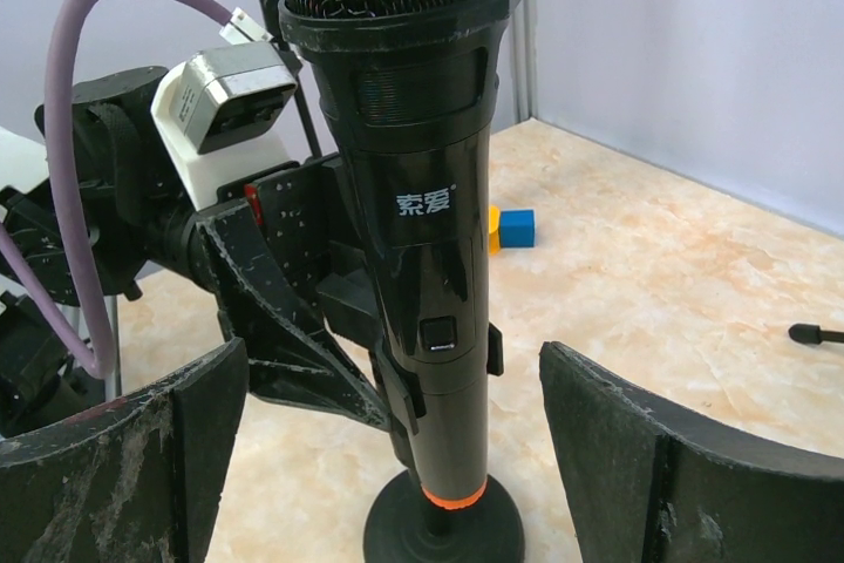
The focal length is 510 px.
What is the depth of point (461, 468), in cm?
22.1
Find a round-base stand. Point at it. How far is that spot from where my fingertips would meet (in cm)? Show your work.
Where the fingertips would meet: at (393, 355), depth ≈ 14.9 cm
Round-base stand: at (481, 538), depth ≈ 33.2 cm
Ahead = object depth - fingertip depth = 33.2 - 14.9 = 18.3 cm
Right of the fingertips ≈ 5.3 cm
Down from the fingertips ≈ 14.7 cm
Straight-line distance = √(ahead² + right² + down²) = √(18.3² + 5.3² + 14.7²) = 24.1 cm
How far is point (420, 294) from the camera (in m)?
0.158
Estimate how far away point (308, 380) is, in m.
0.238
